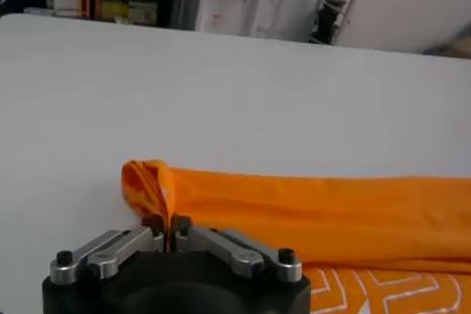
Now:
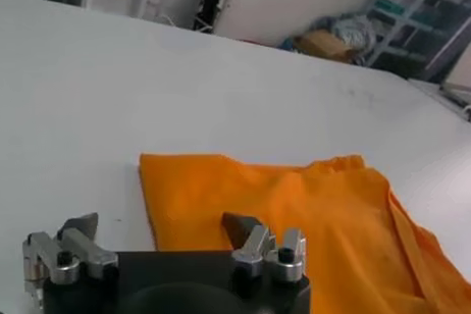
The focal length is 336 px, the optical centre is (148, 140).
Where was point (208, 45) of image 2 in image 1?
[328, 56]
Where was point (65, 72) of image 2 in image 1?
[194, 85]
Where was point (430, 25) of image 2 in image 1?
out of view
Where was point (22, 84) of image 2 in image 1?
[160, 94]
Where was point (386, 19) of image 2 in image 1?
out of view
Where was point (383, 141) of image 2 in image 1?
out of view
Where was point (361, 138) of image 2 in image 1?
out of view
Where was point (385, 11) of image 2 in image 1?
out of view
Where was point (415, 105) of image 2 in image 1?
out of view
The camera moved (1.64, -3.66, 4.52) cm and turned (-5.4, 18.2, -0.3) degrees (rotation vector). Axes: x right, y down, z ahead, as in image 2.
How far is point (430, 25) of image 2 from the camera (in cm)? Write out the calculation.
In image 1: out of view, so can't triangulate
Estimated depth ≈ 239.5 cm
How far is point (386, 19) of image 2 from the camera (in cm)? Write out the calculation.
In image 1: out of view, so can't triangulate
Estimated depth ≈ 235.4 cm
